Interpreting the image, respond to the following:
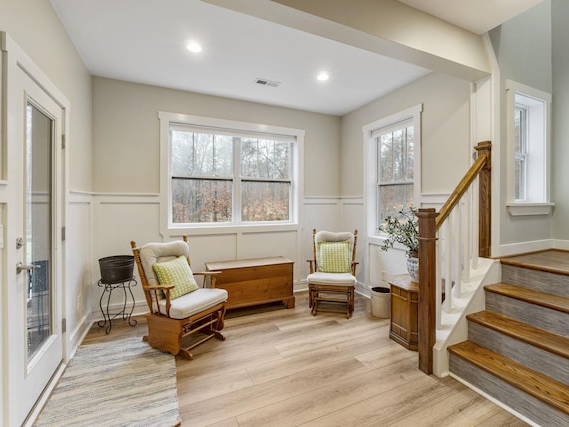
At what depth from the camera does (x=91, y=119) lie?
10.2 feet

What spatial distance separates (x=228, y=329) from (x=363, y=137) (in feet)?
9.98

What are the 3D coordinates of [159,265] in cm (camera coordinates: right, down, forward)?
(-118, 49, 266)

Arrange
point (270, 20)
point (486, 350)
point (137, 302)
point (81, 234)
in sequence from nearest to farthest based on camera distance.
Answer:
point (270, 20)
point (486, 350)
point (81, 234)
point (137, 302)

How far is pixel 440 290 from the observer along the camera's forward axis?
6.83 ft

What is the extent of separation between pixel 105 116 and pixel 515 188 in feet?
14.5

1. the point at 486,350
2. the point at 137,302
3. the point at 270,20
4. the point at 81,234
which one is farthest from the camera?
the point at 137,302

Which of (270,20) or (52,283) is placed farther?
(52,283)

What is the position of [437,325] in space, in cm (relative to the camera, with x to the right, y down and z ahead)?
(121, 89, 214)

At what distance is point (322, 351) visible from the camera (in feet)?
8.04

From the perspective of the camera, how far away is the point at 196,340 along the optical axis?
8.89 ft

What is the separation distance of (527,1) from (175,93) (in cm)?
344

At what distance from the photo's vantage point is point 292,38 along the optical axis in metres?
2.36

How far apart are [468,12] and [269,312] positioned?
3.40m

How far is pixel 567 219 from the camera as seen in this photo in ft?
8.70

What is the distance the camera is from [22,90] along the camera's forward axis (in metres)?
1.63

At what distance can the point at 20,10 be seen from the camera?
5.25ft

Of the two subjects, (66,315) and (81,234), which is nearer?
(66,315)

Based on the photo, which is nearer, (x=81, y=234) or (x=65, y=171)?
(x=65, y=171)

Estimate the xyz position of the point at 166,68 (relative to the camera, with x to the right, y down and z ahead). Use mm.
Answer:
(-1230, -1518, 2931)

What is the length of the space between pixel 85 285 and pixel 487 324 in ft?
12.0

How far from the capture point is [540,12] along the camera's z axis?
8.55ft

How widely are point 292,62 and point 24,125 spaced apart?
218 cm
